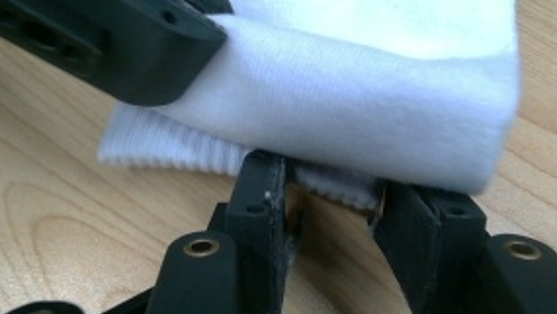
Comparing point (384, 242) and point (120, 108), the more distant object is point (120, 108).
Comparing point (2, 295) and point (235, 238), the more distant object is point (2, 295).
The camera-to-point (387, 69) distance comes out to 0.066 m.
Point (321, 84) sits 0.070 m from the camera.
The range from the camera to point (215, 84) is 0.081 m.
